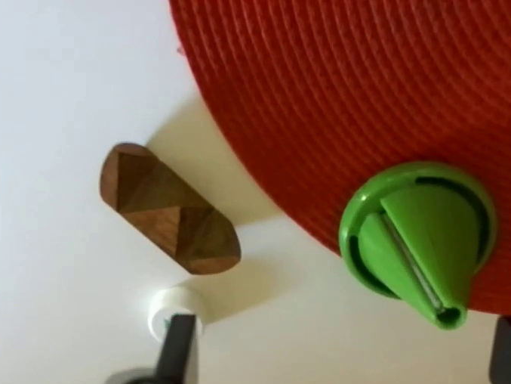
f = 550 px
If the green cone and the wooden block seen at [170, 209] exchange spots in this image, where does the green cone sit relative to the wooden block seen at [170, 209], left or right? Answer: Left
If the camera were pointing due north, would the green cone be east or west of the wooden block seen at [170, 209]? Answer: East
